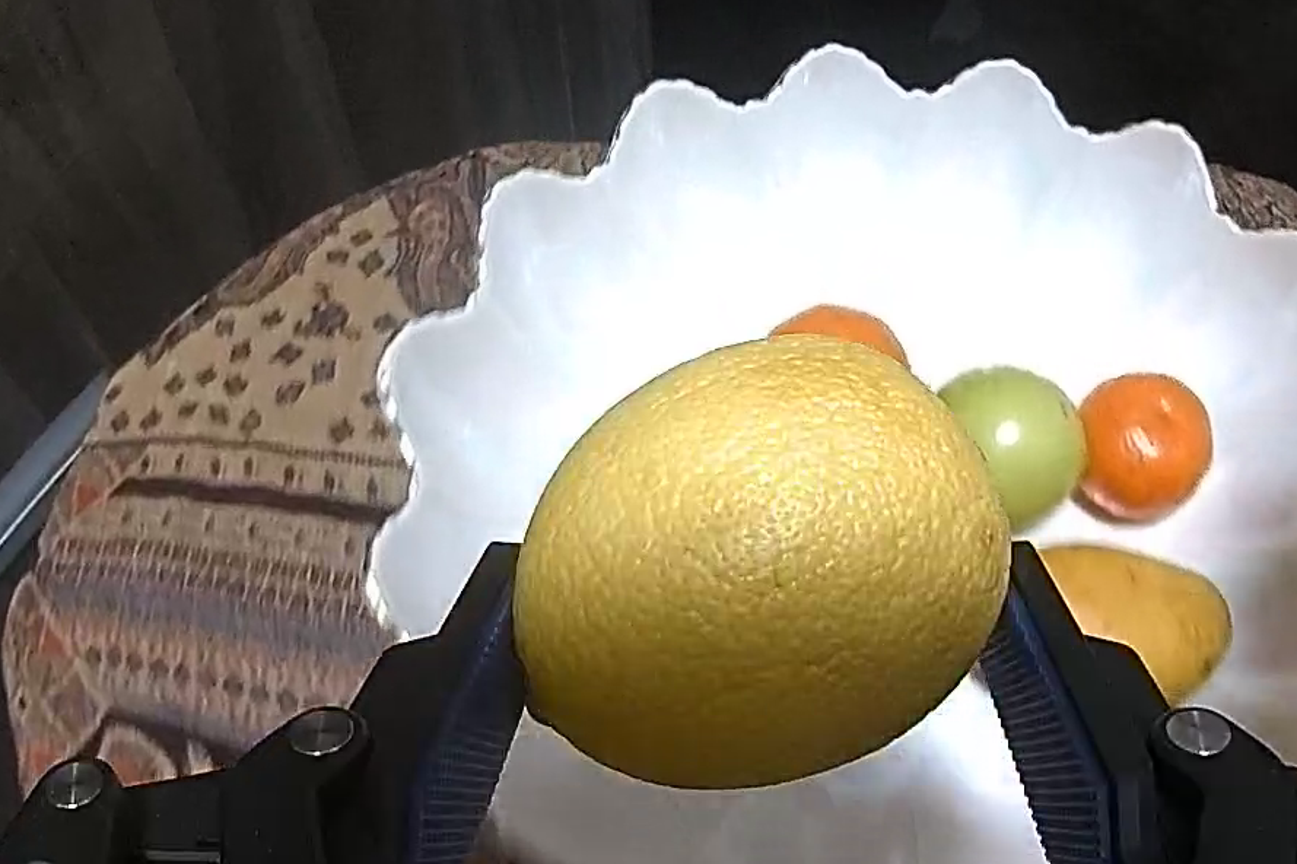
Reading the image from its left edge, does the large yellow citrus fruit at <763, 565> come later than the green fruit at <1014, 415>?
no

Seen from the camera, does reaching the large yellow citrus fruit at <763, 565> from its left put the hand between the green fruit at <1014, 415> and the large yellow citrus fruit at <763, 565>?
no

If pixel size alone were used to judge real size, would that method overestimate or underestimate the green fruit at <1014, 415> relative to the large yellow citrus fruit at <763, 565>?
underestimate

